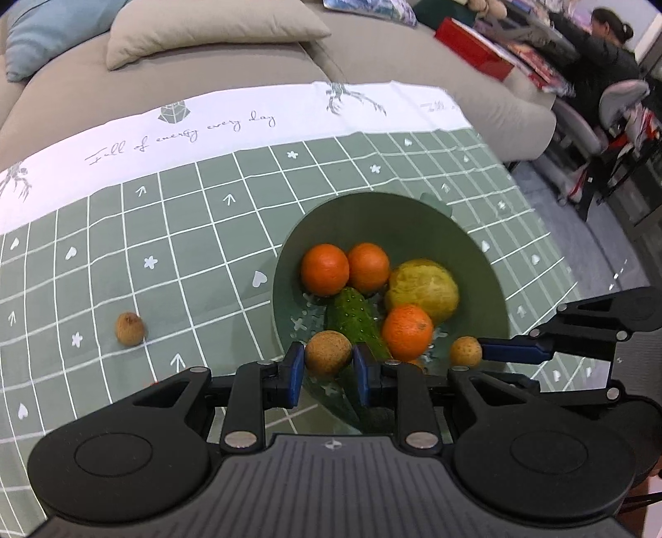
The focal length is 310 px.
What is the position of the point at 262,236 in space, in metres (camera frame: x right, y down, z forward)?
(-0.069, -0.040, 0.295)

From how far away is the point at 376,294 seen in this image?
27.8cm

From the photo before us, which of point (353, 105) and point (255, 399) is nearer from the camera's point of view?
point (255, 399)

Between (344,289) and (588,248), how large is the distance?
5.203ft

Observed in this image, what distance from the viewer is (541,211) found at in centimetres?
114.9

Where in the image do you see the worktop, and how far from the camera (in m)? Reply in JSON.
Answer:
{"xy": [166, 232], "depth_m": 0.271}

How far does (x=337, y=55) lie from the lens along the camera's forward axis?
52.9 cm

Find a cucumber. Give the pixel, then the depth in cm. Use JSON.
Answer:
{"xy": [358, 319], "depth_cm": 22.1}

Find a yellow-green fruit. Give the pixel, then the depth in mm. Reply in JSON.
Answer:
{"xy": [424, 288], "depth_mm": 244}

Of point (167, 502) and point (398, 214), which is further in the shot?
point (398, 214)

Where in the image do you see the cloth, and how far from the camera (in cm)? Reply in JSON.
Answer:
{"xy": [103, 276], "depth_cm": 23.5}

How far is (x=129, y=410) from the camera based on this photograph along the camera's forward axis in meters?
0.06

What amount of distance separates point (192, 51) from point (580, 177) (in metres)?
1.73

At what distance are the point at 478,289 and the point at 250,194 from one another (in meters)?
0.25

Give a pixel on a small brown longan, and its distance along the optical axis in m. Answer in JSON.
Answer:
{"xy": [328, 353], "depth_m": 0.150}

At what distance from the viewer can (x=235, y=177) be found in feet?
1.05

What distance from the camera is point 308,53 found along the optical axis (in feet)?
1.79

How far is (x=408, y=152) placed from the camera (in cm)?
41.4

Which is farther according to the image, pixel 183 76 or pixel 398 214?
pixel 183 76

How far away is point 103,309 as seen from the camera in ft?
0.73

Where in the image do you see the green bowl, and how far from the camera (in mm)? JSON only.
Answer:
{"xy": [476, 257], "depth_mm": 254}

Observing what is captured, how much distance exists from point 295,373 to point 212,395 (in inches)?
1.32

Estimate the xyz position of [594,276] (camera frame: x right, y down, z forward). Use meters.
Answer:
(1.258, 0.000, 1.086)
